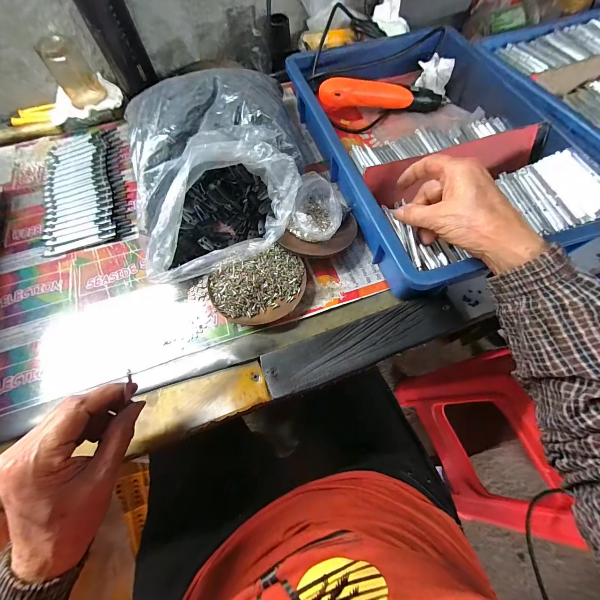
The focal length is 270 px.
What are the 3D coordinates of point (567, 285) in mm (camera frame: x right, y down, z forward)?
(199, -11, 202)

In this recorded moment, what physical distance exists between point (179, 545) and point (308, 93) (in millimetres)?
641

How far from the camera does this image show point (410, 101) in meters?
0.45

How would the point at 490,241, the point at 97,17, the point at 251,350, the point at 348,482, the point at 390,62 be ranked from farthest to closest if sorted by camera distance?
1. the point at 390,62
2. the point at 97,17
3. the point at 348,482
4. the point at 251,350
5. the point at 490,241

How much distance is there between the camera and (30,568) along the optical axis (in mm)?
171

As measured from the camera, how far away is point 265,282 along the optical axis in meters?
0.32

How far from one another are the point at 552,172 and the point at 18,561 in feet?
1.93

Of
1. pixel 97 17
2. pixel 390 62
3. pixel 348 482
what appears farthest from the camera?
pixel 390 62

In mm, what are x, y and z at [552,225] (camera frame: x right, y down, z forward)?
(280, -83, 303)

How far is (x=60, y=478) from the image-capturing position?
0.586ft

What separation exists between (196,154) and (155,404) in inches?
10.65

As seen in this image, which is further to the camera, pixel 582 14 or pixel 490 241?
pixel 582 14

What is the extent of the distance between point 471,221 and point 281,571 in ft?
1.11

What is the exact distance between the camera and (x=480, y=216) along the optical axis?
0.738 feet

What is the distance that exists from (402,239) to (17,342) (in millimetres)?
450

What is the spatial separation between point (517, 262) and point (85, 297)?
456 millimetres

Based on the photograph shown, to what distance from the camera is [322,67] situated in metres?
0.47

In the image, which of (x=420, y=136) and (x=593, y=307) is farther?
(x=420, y=136)

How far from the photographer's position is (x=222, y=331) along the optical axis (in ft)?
1.03

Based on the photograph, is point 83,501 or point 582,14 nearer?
point 83,501

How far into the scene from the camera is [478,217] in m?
0.23

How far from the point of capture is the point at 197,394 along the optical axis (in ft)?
0.93

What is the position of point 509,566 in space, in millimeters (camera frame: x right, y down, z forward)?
(547, 696, 713)
